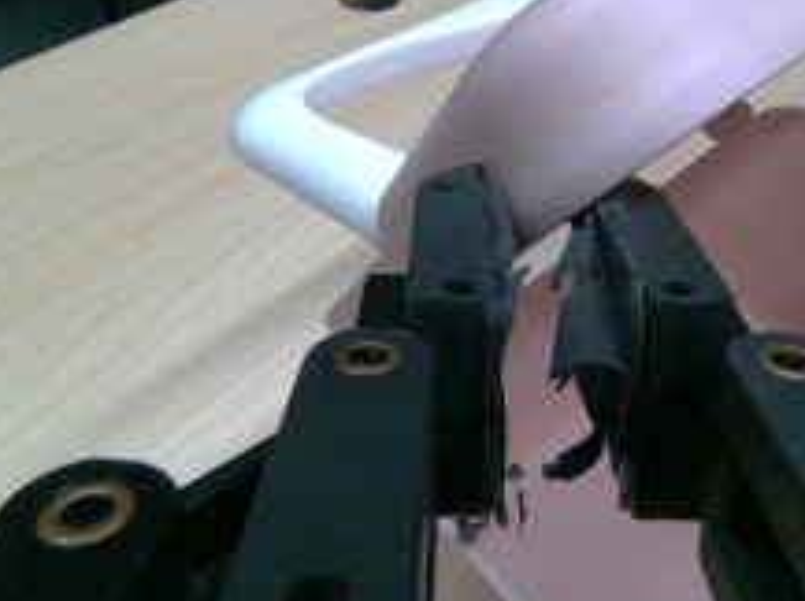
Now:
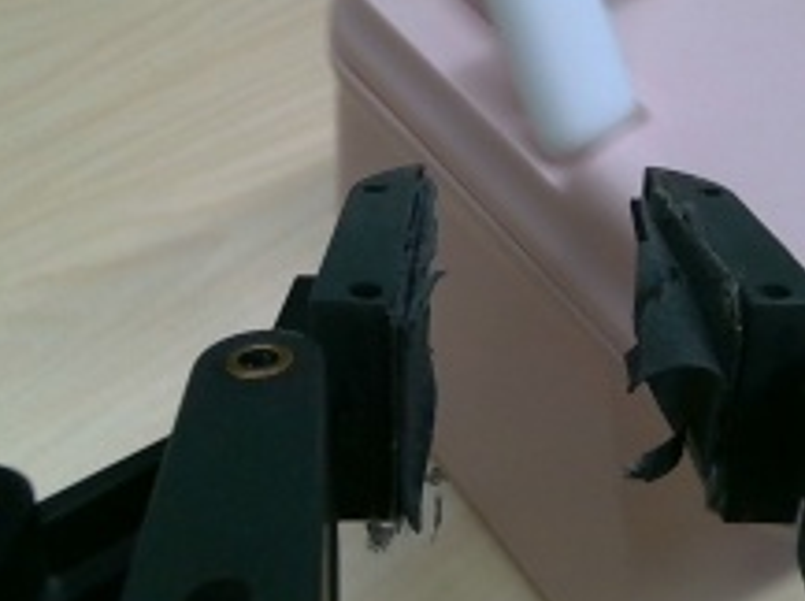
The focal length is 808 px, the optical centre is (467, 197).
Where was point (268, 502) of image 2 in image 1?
on the gripper
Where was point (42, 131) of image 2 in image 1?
[132, 401]
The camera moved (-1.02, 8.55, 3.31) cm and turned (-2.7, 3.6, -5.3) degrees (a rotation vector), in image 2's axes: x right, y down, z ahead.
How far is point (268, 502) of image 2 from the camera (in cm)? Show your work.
In image 1: it moves with the camera, so can't triangulate
Depth ≈ 5.5 cm
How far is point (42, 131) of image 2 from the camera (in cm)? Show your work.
In image 1: (132, 401)
Lens distortion: small
Without the rotation = (132, 401) rotated by (2.7, -3.6, 5.3) degrees = (58, 332)
Disparity in y = 332 − 131 = 201 px
Pixels from centre = 332 − 197 = 135 px
Depth = (focal length × move down − pixels from centre × move ahead) ÷ disparity = (808 × 8.55 − 135 × 3.31) ÷ 201 = (6908.4 − 446.85) ÷ 201 = 6461.55 ÷ 201 = 32.1 cm
